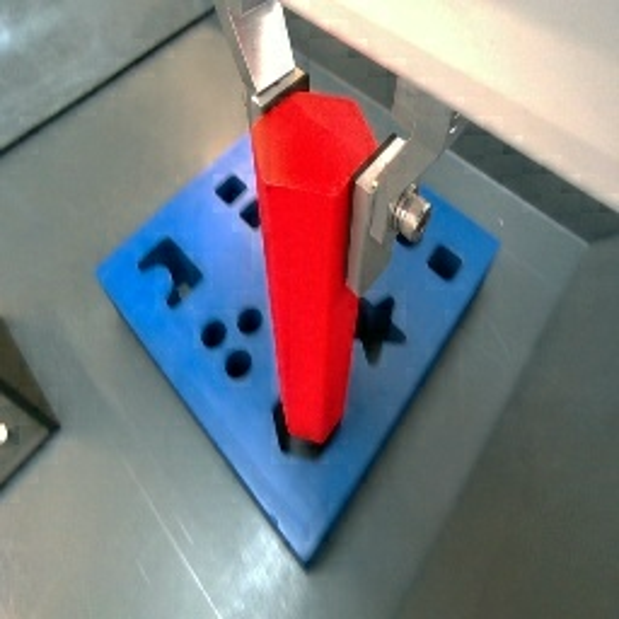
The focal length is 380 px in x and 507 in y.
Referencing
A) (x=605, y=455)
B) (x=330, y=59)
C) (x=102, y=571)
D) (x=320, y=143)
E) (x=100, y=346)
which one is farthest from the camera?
(x=330, y=59)

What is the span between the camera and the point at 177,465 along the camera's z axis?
28.2 cm

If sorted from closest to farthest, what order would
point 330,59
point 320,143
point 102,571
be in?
point 320,143
point 102,571
point 330,59

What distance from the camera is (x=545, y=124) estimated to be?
0.226 feet

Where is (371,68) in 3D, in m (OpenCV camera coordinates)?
(0.080, -0.209, 0.435)

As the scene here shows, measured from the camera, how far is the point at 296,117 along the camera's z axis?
130 millimetres

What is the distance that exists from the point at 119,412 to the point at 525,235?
0.386 meters

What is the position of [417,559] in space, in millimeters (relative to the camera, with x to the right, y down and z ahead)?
(77, 126, 250)

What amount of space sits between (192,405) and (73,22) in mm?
434

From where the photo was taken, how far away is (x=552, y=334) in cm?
30.9

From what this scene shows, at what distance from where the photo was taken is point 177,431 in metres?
0.292

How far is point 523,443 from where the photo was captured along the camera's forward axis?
0.263m

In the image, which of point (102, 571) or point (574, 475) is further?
point (102, 571)

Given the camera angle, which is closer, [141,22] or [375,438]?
[375,438]

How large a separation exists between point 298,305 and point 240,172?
0.733ft

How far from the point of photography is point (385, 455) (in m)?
0.279

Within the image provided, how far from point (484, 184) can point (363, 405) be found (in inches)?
10.04

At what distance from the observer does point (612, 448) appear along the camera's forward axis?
0.223 metres

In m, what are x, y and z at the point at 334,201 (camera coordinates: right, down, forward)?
(0.010, -0.024, 0.113)

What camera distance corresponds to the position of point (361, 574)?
0.247 meters

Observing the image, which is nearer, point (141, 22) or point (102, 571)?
point (102, 571)

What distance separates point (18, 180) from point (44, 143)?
0.157 feet

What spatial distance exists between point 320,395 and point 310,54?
0.420 meters
